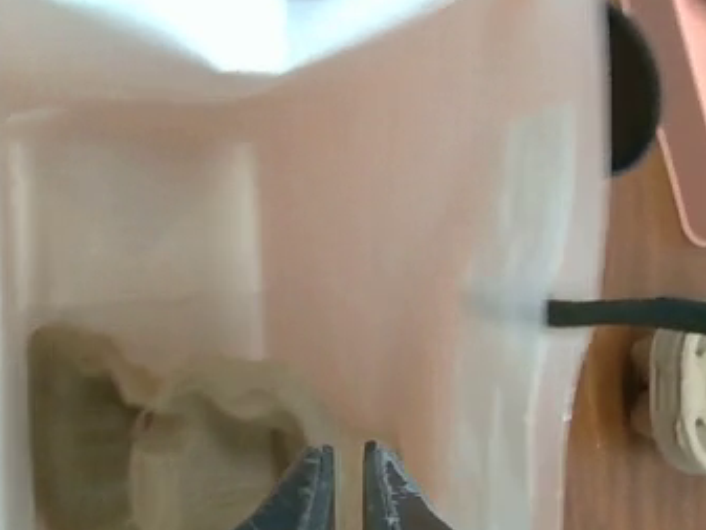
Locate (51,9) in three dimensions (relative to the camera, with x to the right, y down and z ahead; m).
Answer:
(-0.044, -0.037, 0.125)

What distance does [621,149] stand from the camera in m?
0.432

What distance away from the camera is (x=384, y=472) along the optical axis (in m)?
0.121

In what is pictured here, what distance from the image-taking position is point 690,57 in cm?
53.7

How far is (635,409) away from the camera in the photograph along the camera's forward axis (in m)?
0.530

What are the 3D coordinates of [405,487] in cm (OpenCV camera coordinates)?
(0.7, 3.1, 11.3)

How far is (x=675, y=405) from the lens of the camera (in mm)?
475

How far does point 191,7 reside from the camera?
0.140 m

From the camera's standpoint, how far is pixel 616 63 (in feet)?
1.448

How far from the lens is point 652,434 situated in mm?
520

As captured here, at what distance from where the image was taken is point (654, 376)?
49.0 centimetres
